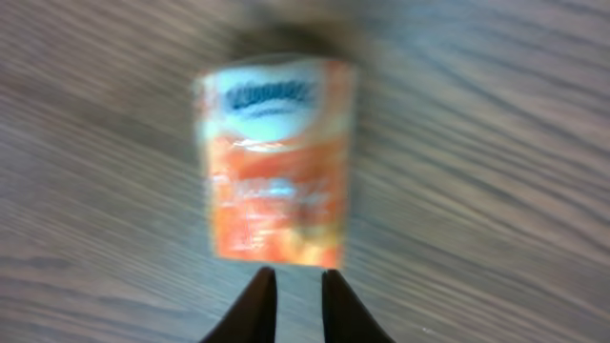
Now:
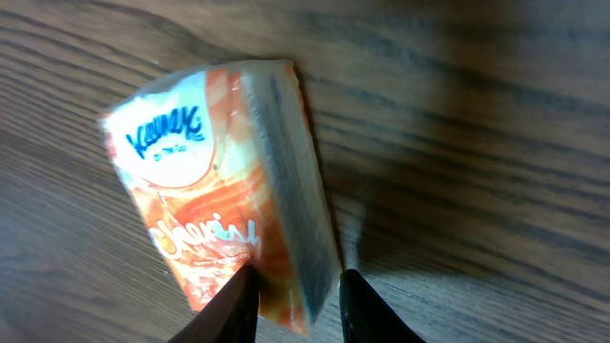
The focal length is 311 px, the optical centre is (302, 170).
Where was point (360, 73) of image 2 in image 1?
[393, 64]
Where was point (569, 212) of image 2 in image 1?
[495, 169]
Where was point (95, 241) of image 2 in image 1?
[67, 189]
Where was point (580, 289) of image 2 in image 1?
[493, 217]
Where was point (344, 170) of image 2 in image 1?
[365, 131]
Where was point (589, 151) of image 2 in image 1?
[510, 133]
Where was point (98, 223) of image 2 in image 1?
[81, 168]
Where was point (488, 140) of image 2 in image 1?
[461, 120]
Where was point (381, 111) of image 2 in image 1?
[401, 92]
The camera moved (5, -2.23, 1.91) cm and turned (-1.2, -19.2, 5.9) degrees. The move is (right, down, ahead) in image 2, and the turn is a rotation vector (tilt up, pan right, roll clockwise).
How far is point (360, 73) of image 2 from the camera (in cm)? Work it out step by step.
Match in image 1: (393, 64)
Lens distortion: small
Corrected for the turn = (393, 64) rotated by (1.2, 19.2, -5.9) degrees = (510, 21)
Shift in x = 510 − 360 = 150 px
Pixels from centre = 510 − 302 = 208 px
Depth = (focal length × move right − pixels from centre × move ahead) ÷ shift = (311 × 5 − 208 × 1.91) ÷ 150 = (1555 − 397.28) ÷ 150 = 1157.72 ÷ 150 = 7.7 cm
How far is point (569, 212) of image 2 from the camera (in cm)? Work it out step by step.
Match in image 1: (495, 169)
Lens distortion: small
Corrected for the turn = (495, 169) rotated by (1.2, 19.2, -5.9) degrees = (684, 127)
Shift in x = 684 − 569 = 115 px
Pixels from centre = 684 − 302 = 382 px
Depth = (focal length × move right − pixels from centre × move ahead) ÷ shift = (311 × 5 − 382 × 1.91) ÷ 115 = (1555 − 729.62) ÷ 115 = 825.38 ÷ 115 = 7.2 cm
